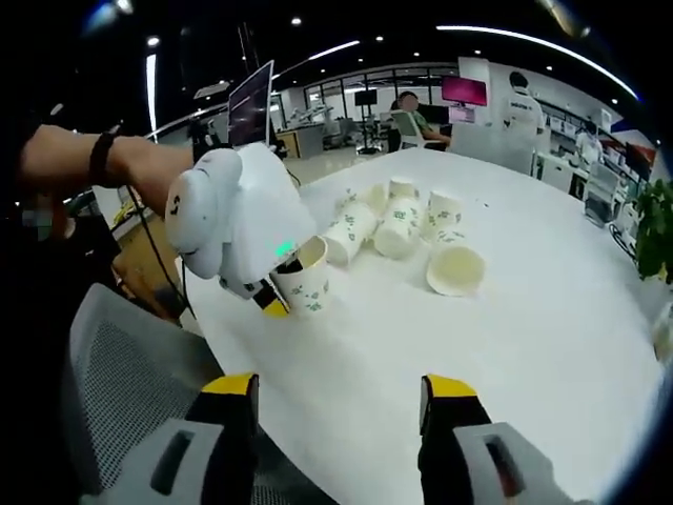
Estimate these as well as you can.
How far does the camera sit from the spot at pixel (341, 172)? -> Roughly 0.733 m.
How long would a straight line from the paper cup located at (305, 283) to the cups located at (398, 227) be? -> 0.152 m
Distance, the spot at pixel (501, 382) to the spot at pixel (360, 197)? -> Roughly 0.365 m.
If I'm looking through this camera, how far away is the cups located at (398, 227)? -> About 0.296 m.
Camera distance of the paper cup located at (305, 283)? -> I'd say 0.234 m.
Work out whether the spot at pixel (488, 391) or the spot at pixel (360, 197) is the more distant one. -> Looks like the spot at pixel (360, 197).
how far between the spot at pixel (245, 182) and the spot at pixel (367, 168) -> Straight line: 0.719 m.
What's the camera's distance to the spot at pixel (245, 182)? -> The depth is 0.104 m.
